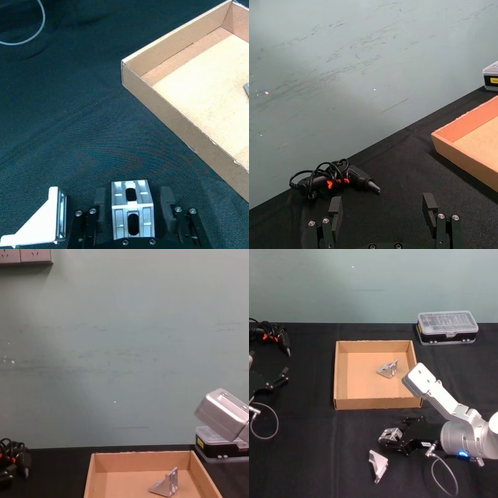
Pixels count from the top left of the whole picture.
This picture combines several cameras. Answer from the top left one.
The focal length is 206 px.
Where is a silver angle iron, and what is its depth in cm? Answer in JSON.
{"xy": [131, 207], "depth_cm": 16.2}
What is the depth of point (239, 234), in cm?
17.8
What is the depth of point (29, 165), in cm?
21.3
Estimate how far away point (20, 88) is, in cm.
26.7
